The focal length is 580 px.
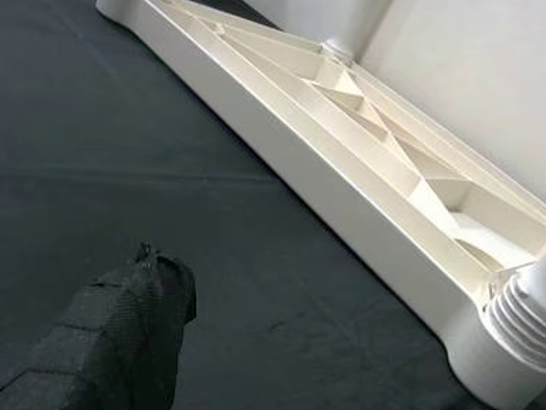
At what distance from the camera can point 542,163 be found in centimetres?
68.0

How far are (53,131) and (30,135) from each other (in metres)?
0.02

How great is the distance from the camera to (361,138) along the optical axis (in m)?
0.54

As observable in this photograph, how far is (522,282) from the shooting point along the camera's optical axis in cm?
31.0

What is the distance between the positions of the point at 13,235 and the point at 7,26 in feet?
0.85

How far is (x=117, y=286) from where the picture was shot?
0.274 feet

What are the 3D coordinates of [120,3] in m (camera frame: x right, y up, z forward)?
(-0.148, 0.199, 0.589)

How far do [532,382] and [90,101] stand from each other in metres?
0.34

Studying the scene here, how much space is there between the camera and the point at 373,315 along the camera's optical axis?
1.135 feet

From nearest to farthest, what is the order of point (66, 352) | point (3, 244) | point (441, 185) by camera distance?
point (66, 352)
point (3, 244)
point (441, 185)

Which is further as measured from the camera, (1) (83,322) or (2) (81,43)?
(2) (81,43)

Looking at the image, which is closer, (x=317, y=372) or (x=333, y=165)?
(x=317, y=372)

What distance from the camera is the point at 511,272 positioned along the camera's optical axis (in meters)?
0.36

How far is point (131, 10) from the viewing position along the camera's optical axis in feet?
1.94

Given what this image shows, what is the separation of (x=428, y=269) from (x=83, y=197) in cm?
20.9

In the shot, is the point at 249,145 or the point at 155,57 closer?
the point at 249,145

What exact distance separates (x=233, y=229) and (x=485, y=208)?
1.097 feet

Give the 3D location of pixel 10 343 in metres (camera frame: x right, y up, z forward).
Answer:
(-0.093, -0.050, 0.220)

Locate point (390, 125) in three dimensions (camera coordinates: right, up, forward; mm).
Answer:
(135, 90, 648)

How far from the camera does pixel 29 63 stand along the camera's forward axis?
0.43 metres

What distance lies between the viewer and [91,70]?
468mm

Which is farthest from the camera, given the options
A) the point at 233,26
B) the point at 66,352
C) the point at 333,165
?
the point at 233,26

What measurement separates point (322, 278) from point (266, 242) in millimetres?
41
